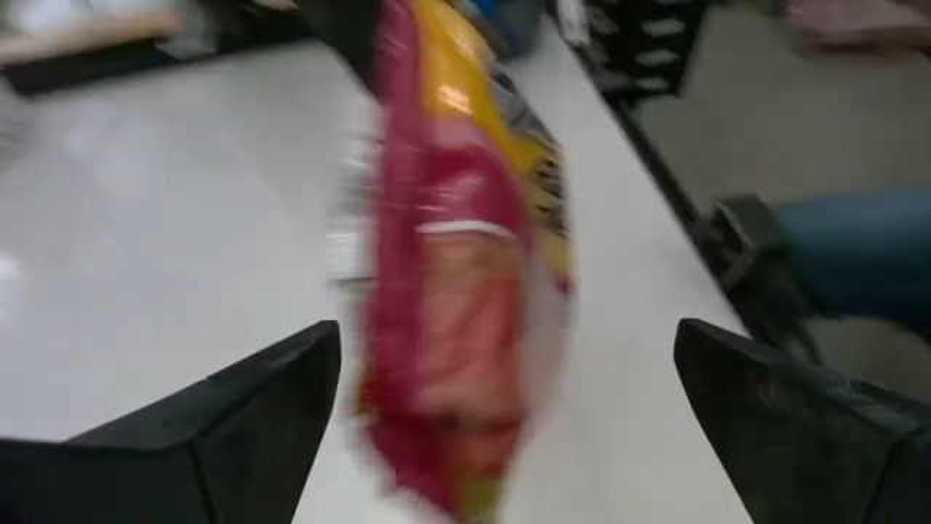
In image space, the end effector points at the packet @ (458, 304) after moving up.
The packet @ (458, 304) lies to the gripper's left.
